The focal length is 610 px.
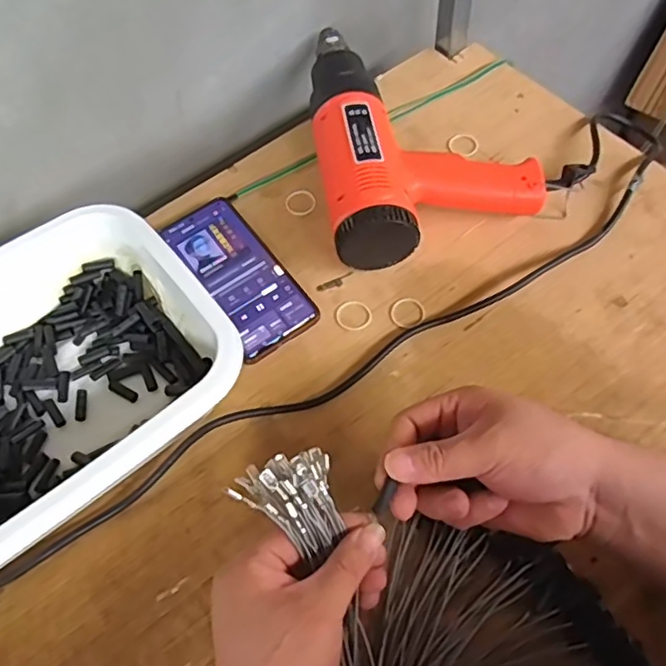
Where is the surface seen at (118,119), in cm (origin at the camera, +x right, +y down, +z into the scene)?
(-19.9, -19.8, 56.8)

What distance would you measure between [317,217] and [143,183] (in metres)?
0.19

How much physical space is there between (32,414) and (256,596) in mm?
247

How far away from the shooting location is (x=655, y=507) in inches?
13.28

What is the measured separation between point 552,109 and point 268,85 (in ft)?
0.99

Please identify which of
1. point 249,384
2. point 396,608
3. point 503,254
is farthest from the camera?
point 503,254

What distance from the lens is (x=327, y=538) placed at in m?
0.36

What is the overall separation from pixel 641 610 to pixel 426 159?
0.38 m

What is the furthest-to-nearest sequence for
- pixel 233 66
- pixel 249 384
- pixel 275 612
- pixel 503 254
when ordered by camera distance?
pixel 233 66 → pixel 503 254 → pixel 249 384 → pixel 275 612

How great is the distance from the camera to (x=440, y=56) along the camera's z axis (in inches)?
26.51

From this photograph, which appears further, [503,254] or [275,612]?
[503,254]

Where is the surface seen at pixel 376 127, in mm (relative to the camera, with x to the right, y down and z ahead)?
(38, -179, 533)

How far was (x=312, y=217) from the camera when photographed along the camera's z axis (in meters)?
0.58

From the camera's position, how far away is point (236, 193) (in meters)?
0.59

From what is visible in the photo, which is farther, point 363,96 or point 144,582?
point 363,96

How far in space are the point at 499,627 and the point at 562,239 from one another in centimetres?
32.3

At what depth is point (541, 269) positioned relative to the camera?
1.736 ft

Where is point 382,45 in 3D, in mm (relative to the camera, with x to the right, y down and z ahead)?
(59, -344, 731)

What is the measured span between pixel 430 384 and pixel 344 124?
0.23 metres

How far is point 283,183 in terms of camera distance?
1.957 ft

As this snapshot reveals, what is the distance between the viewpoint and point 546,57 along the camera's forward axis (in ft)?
3.17

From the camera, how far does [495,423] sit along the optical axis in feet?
1.17

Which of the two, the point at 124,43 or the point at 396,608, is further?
the point at 124,43
